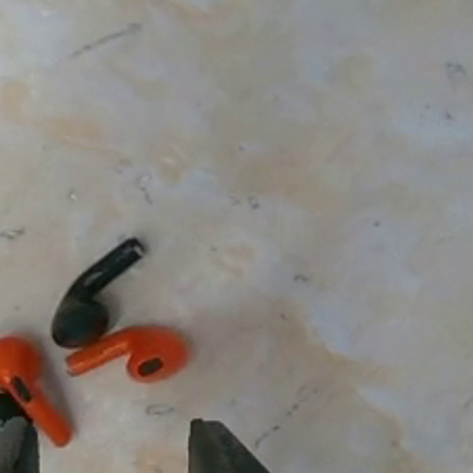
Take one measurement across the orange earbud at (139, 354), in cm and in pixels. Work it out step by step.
Physical span ≈ 3.1 cm
Edges: (70, 354), (187, 354)
Apparent span = 187 - 70 = 117 px
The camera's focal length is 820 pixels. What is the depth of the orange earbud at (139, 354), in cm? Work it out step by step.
Distance = focal length * physical span / apparent span = 820 * 3.1 / 117 = 21.7 cm
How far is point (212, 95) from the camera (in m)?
0.203
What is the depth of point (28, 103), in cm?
21.5
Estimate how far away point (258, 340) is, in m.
0.206
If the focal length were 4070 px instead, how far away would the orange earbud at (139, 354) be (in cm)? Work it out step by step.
Distance = focal length * physical span / apparent span = 4070 * 3.1 / 117 = 107.8 cm
